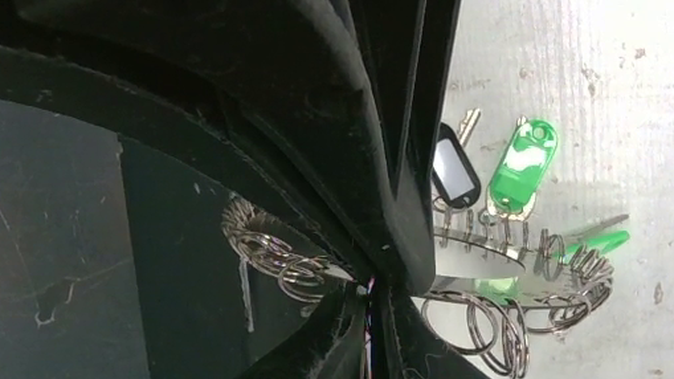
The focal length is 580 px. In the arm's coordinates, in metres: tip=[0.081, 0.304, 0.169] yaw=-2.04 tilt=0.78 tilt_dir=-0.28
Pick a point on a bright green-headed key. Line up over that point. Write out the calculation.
Bright green-headed key: pixel (532, 146)
Spot straight below the gripper: (429, 221)
Error right in the picture ~ 0.053 m
Error up in the picture ~ 0.039 m
Picture right, in the arm's axes = (cos(yaw), sin(yaw)) = (cos(-2.04), sin(-2.04)) = (-0.452, -0.892)
Picture up, in the arm's axes = (-sin(yaw), cos(yaw)) = (0.892, -0.452)
Move = error right * picture right + error up * picture up = 0.053 * (-0.452, -0.892) + 0.039 * (0.892, -0.452) = (0.011, -0.065) m
Goal = tip + move = (0.081, 0.304) + (0.011, -0.065) = (0.092, 0.239) m
Length of the move = sqrt(0.011**2 + (-0.065)**2) = 0.066 m
Lined up before moving (within 0.02 m)? 0.066 >= 0.02, so no
